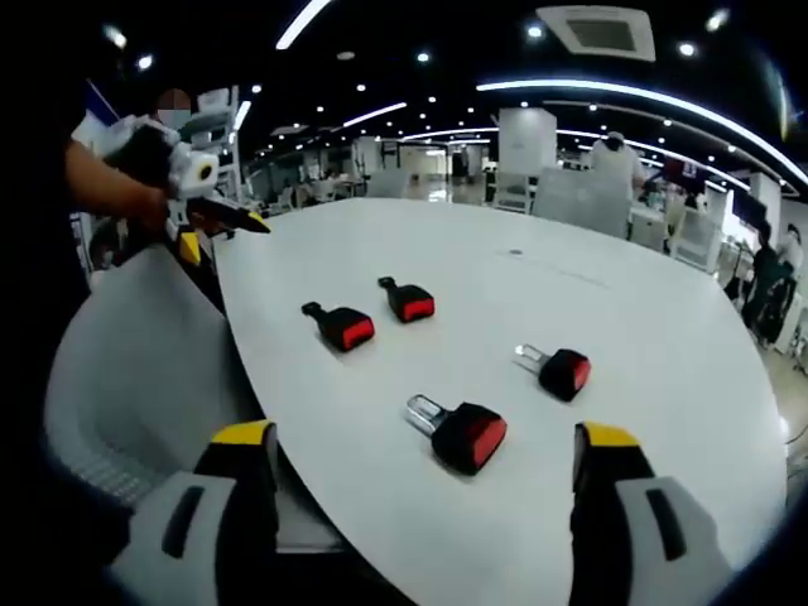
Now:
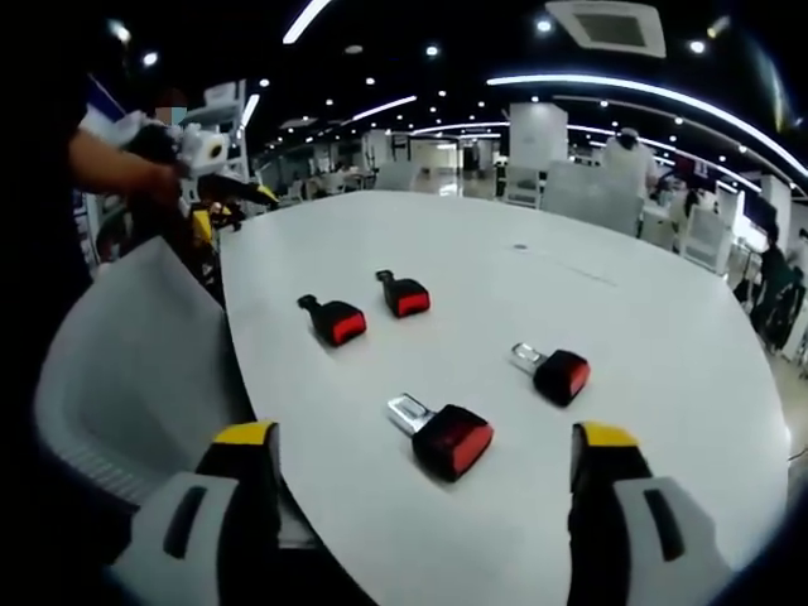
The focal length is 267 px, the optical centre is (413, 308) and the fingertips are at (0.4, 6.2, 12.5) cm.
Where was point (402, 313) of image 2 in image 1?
[407, 318]
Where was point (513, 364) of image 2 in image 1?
[517, 364]
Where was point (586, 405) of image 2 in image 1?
[589, 401]
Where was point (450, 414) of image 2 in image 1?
[466, 412]
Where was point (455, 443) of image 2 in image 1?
[474, 438]
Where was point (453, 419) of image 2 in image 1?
[470, 416]
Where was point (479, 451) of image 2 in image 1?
[495, 445]
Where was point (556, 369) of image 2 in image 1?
[559, 367]
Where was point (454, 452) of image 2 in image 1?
[474, 446]
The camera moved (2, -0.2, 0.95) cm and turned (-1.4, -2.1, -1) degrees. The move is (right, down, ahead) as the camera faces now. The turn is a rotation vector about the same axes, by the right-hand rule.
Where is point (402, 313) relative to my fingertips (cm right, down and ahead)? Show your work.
Same point in image 1: (407, 318)
Lens distortion: small
Without the rotation = (407, 318) rotated by (1.4, 2.1, 1) degrees = (417, 311)
Parallax in x = 417 - 402 = 15 px
Pixels from centre = 417 - 413 = 4 px
Depth = (focal length * move right - pixels from centre * move ahead) / parallax = (267 * 2 - 4 * 0.95) / 15 = (534 - 3.8) / 15 = 530.2 / 15 = 35.3 cm
Right of the camera = (x - centre x) * depth / focal length = (402 - 413) * 35.3 / 267 = -1.5 cm
Down from the camera = (y - centre y) * depth / focal length = (313 - 308) * 35.3 / 267 = 0.7 cm
From the fingertips = (right, down, depth) - fingertips = (-1.5, 0.7, 35.3) - (0.4, 6.2, 12.5) = (-1.9, -5.5, 22.8) cm
Would closing now pinch that exact spot? no
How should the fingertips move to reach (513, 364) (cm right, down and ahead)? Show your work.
Same point in image 1: (517, 364)
Lens distortion: too large to triangulate
Depth by eye ≈ 27.2 cm
Right of the camera ≈ 10.9 cm
Down from the camera ≈ 6.0 cm
From the fingertips = (right, down, depth) - fingertips = (10.9, 6.0, 27.2) - (0.4, 6.2, 12.5) = (10.5, -0.2, 14.7) cm
Would closing now pinch that exact spot? no
